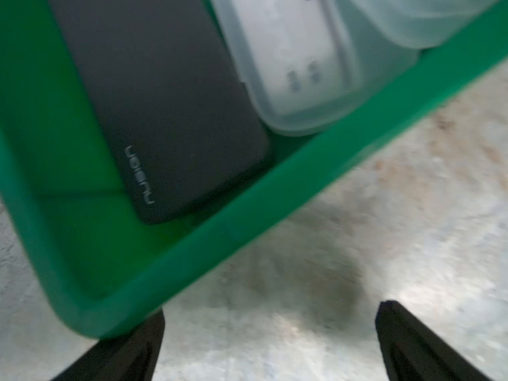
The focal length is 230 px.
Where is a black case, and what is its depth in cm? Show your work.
Location: (184, 133)
Edge pixels: (91, 104), (225, 48)
Apparent size = sqrt((225 - 91)**2 + (104 - 48)**2) = 145 px
Real size ~ 7.2 cm
Depth = focal length * real size / apparent size = 230 * 7.2 / 145 = 11.4 cm
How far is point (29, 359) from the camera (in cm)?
15.0
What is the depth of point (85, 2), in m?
0.116
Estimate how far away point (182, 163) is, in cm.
10.4
